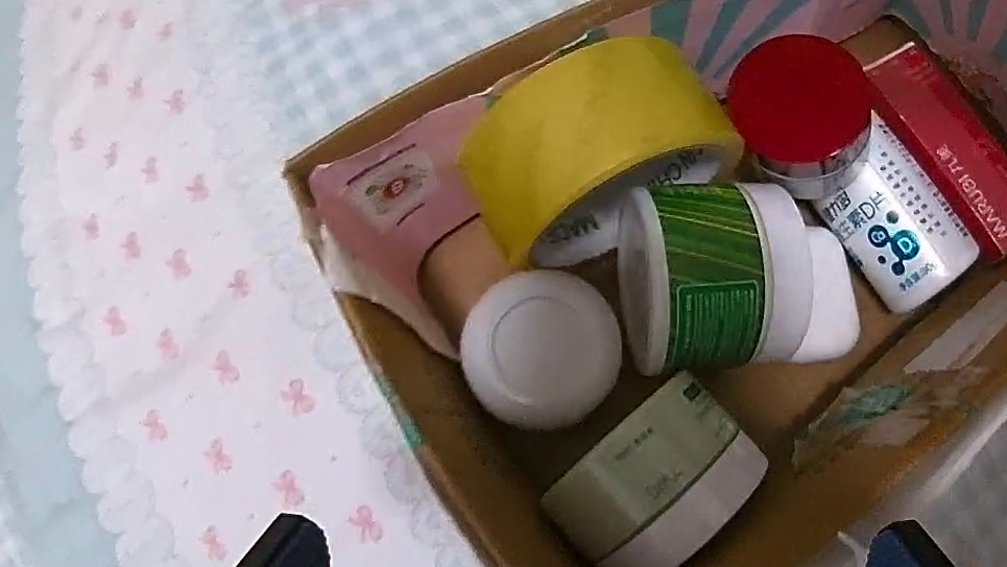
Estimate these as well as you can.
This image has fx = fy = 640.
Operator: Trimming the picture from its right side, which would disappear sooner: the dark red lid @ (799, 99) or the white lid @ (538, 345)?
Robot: the dark red lid
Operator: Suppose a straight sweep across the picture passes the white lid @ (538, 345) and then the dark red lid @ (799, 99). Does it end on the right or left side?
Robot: right
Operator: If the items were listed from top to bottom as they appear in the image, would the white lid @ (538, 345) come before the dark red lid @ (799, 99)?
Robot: no
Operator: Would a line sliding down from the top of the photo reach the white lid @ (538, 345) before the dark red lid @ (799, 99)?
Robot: no
